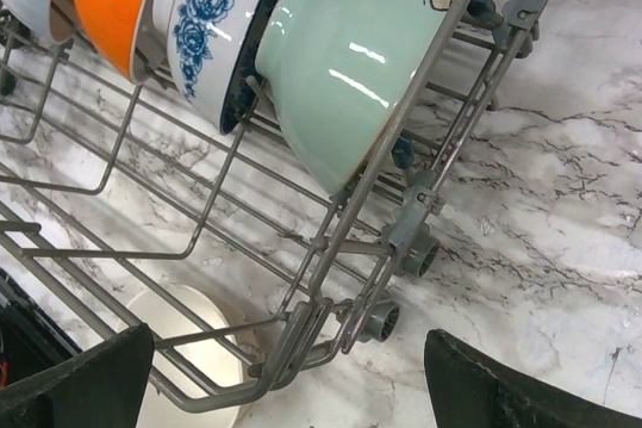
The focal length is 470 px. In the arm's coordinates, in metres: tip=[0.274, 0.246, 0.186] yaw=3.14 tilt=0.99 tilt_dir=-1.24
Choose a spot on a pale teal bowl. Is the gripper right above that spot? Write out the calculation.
Pale teal bowl: at (341, 53)
Spot straight below the gripper: (415, 319)
Error right in the picture ≈ 0.007 m (measured parallel to the ground, though from here the point appears left of the landing spot)
Error up in the picture ≈ 0.110 m
Picture right, in the arm's axes = (cos(yaw), sin(yaw)) = (cos(3.14), sin(3.14)) = (-1.000, 0.002)
Picture up, in the arm's axes = (-sin(yaw), cos(yaw)) = (-0.002, -1.000)
Move = error right × picture right + error up × picture up = 0.007 × (-1.000, 0.002) + 0.110 × (-0.002, -1.000) = (-0.007, -0.110) m
New position = tip + move = (0.274, 0.246) + (-0.007, -0.110) = (0.267, 0.136) m
Length of the move = √((-0.007)² + (-0.110)²) = 0.110 m
Lined up (within 0.02 m)? 0.110 ≥ 0.02, so no
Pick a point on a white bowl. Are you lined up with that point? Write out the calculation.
White bowl: at (217, 26)
Spot straight below the gripper: (415, 319)
Error right in the picture ≈ -0.054 m
Error up in the picture ≈ 0.139 m
Picture right, in the arm's axes = (cos(yaw), sin(yaw)) = (cos(3.14), sin(3.14)) = (-1.000, 0.002)
Picture up, in the arm's axes = (-sin(yaw), cos(yaw)) = (-0.002, -1.000)
Move = error right × picture right + error up × picture up = -0.054 × (-1.000, 0.002) + 0.139 × (-0.002, -1.000) = (0.054, -0.139) m
New position = tip + move = (0.274, 0.246) + (0.054, -0.139) = (0.328, 0.107) m
Length of the move = √(0.054² + (-0.139)²) = 0.149 m
Lined up (within 0.02 m)? 0.149 ≥ 0.02, so no
